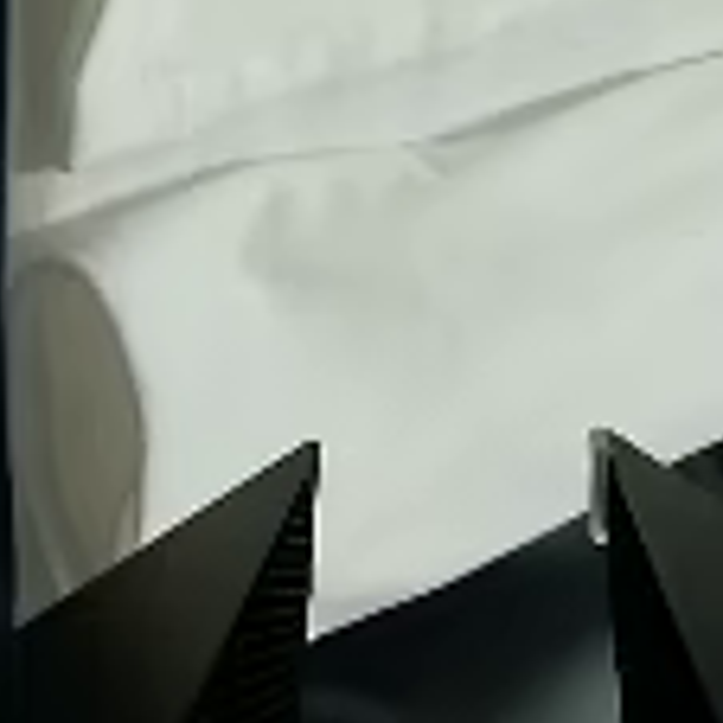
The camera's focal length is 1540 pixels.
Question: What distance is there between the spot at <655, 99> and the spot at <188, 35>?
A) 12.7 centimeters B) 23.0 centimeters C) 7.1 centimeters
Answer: A

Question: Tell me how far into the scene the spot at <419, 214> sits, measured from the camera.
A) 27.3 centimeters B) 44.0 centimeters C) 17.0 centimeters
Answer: A

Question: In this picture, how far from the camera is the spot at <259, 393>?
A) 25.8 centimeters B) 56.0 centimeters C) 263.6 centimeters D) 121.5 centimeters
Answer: A

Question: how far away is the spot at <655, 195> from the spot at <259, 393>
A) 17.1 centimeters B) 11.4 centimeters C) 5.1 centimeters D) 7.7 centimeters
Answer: B

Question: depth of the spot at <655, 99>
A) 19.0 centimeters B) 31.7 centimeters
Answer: B

